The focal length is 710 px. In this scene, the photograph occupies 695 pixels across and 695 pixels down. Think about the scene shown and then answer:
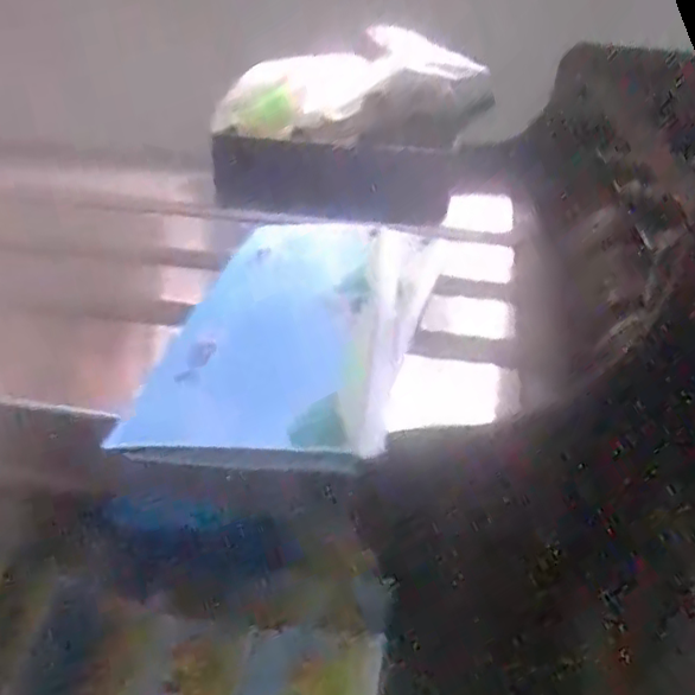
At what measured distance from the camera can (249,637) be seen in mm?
771

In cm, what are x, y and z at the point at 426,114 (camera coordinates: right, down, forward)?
(8.2, -24.1, 73.3)

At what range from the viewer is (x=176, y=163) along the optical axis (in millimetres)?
671

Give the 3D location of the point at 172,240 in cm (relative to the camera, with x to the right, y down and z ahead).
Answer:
(-16.0, -9.8, 64.7)

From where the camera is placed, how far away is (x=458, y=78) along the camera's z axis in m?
0.747

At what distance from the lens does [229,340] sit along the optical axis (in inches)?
14.40

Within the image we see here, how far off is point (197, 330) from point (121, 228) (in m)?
0.320

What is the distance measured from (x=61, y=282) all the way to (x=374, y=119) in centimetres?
33.0

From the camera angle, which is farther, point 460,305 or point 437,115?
point 437,115

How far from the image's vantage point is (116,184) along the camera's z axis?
0.669 meters

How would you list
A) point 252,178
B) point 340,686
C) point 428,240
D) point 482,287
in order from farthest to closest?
point 340,686, point 252,178, point 428,240, point 482,287

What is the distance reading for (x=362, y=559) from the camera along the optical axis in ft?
2.548

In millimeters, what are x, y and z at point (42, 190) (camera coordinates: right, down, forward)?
(-293, -151, 680)

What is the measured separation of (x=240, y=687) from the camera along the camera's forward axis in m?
0.755

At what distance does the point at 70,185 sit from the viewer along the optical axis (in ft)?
2.231

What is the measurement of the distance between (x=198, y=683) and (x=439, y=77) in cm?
68.1

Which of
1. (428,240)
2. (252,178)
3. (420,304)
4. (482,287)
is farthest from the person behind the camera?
(252,178)

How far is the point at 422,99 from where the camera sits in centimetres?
71.8

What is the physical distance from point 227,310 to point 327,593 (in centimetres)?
49.3

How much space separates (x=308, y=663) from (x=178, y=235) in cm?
46.8

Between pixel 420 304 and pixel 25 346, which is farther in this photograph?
pixel 25 346

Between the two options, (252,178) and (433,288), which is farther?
(252,178)

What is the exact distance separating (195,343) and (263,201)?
0.335m
